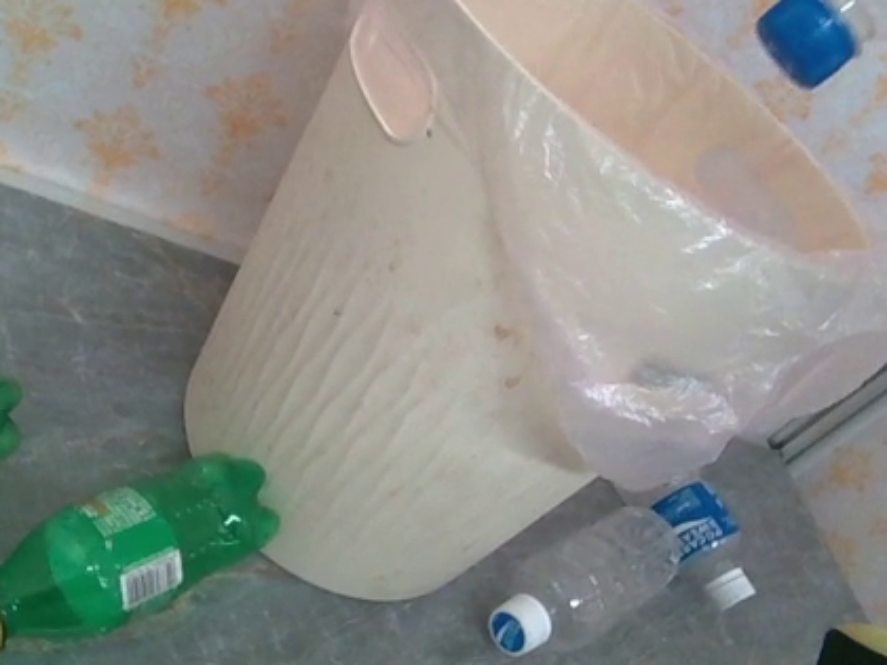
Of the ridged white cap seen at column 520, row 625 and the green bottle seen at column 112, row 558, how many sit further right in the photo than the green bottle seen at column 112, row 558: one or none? one
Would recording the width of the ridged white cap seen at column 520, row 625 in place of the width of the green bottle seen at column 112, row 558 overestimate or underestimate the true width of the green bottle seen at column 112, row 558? underestimate
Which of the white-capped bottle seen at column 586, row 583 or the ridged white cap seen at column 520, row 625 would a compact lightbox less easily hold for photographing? the white-capped bottle
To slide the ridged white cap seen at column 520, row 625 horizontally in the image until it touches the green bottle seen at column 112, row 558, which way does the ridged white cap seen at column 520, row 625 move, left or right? left
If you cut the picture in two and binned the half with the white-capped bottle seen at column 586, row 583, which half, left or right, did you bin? right
